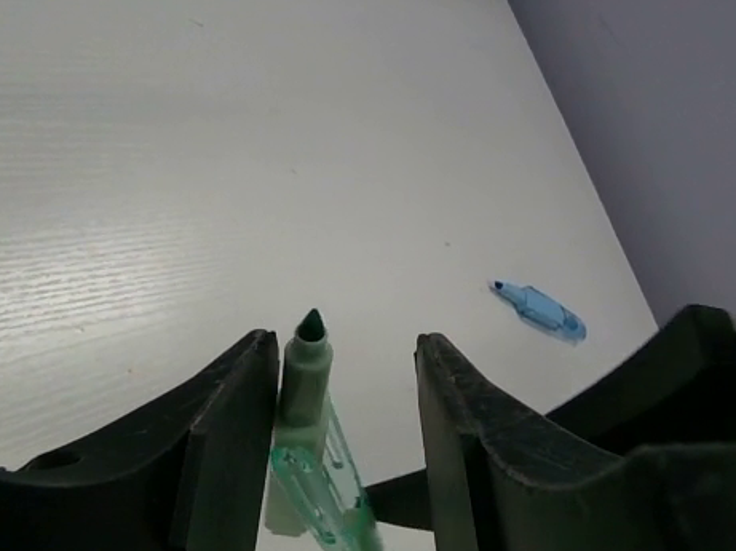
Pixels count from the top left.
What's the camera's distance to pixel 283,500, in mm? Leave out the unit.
159
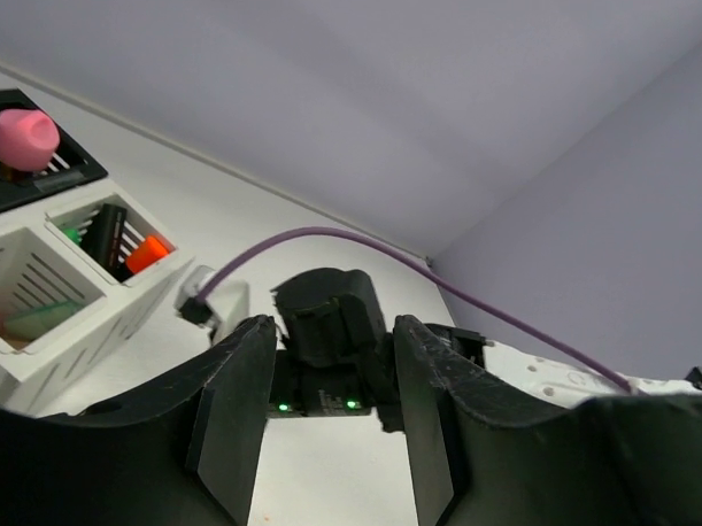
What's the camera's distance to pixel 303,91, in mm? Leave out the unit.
763
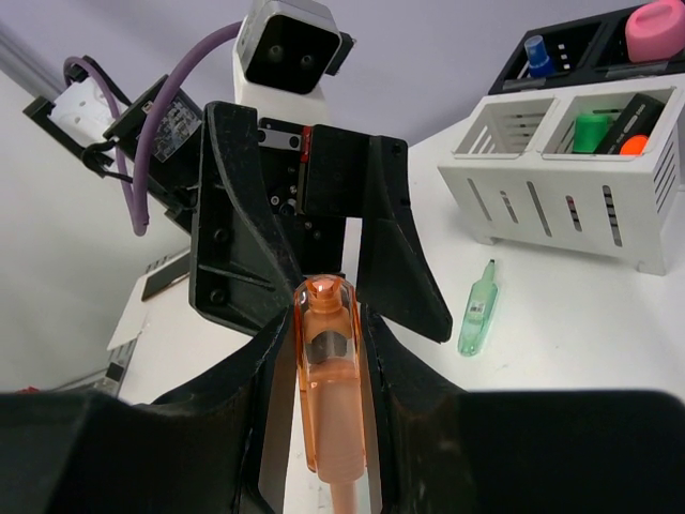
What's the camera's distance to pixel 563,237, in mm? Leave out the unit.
402
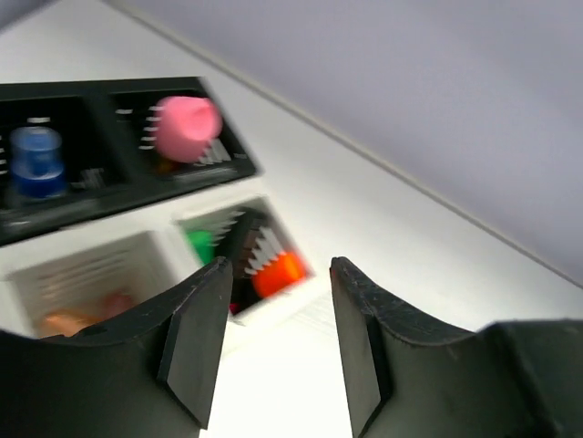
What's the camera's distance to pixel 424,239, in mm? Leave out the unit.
576
